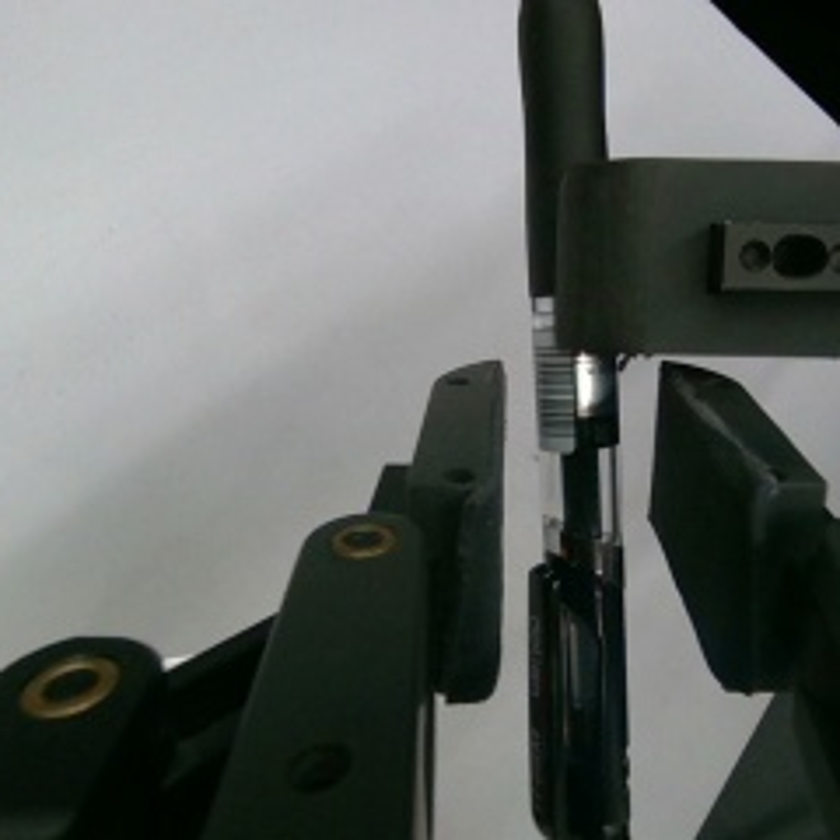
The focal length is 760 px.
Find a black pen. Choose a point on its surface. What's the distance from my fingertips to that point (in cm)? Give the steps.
Where the fingertips would meet: at (596, 434), depth ≈ 11.2 cm
Black pen: at (575, 621), depth ≈ 10.6 cm
Ahead = object depth - fingertip depth = 10.6 - 11.2 = -0.6 cm
Right of the fingertips ≈ -0.3 cm
Down from the fingertips ≈ 2.6 cm
Total distance = √(ahead² + right² + down²) = √((-0.6)² + (-0.3)² + 2.6²) = 2.7 cm
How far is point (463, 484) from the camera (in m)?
0.083
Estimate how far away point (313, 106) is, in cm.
29.0
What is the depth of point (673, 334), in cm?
9.0
